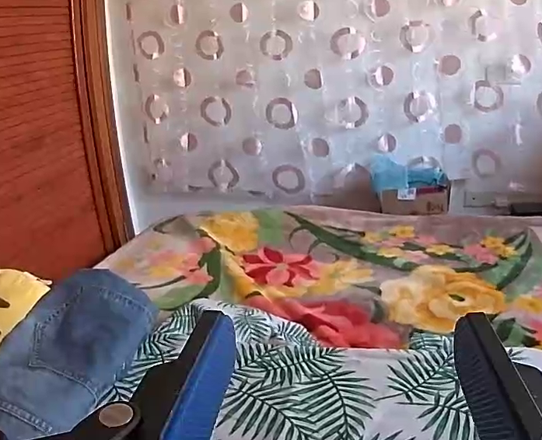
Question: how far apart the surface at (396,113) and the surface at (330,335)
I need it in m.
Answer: ~1.311 m

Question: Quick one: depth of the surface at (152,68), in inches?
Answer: ~85.7 in

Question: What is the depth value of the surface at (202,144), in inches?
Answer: ~88.4 in

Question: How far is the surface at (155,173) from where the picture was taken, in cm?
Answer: ~236.2 cm

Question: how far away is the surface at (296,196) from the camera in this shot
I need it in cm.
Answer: ~222.4 cm

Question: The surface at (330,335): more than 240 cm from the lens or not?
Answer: no

